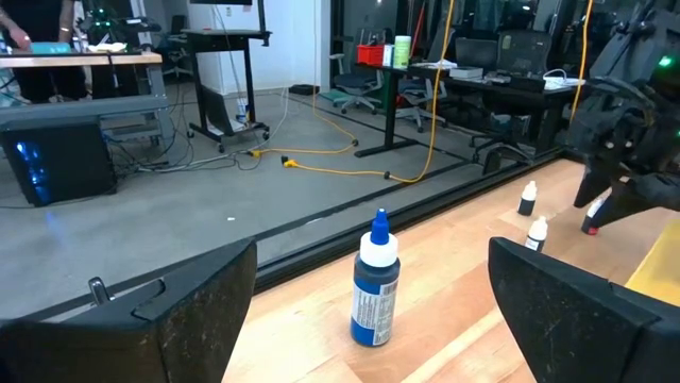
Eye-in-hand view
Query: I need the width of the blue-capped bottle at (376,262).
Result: About 3.2 centimeters.
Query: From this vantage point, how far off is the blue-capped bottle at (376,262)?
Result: Depth: 24.4 centimeters.
